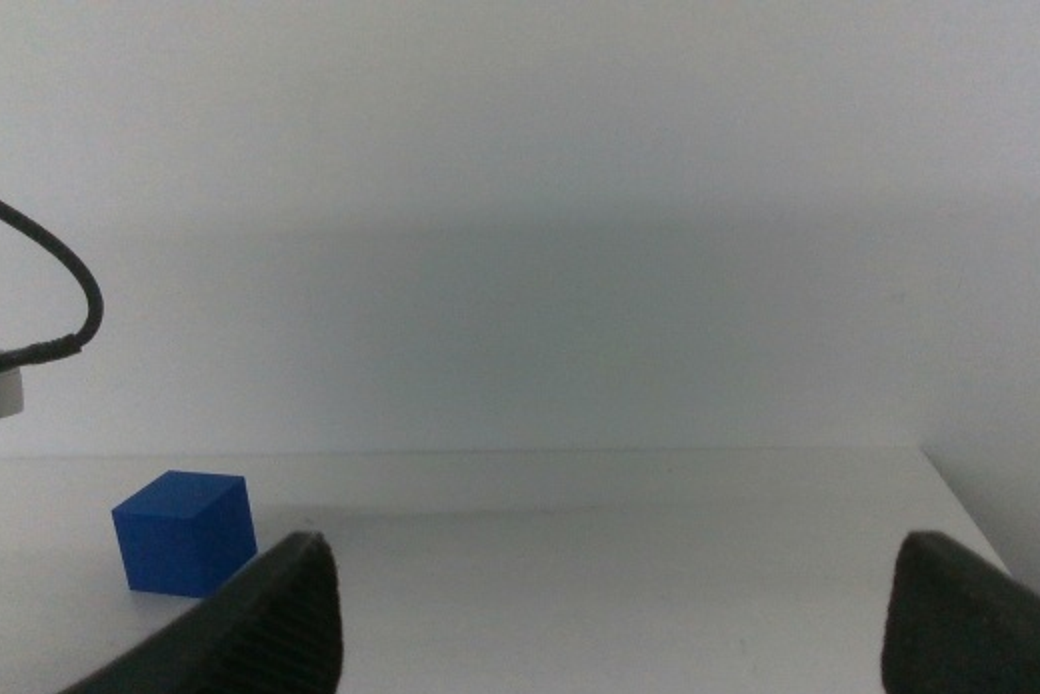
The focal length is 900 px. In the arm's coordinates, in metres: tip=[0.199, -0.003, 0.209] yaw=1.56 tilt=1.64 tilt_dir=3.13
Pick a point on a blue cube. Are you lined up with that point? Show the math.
Blue cube: pixel (185, 531)
Going straight down, the gripper lands: below the picture
Gap right in the picture ≈ -0.218 m
Gap up in the picture ≈ 0.331 m
Picture right, in the arm's axes = (cos(yaw), sin(yaw)) = (cos(1.56), sin(1.56)) = (0.011, 1.000)
Picture up, in the arm's axes = (-sin(yaw), cos(yaw)) = (-1.000, 0.011)
Move = gap right × picture right + gap up × picture up = -0.218 × (0.011, 1.000) + 0.331 × (-1.000, 0.011) = (-0.333, -0.214) m
Goal = tip + move = (0.199, -0.003) + (-0.333, -0.214) = (-0.134, -0.217) m
Distance to move = √((-0.333)² + (-0.214)²) = 0.396 m
Lined up (within 0.02 m)? 0.396 ≥ 0.02, so no
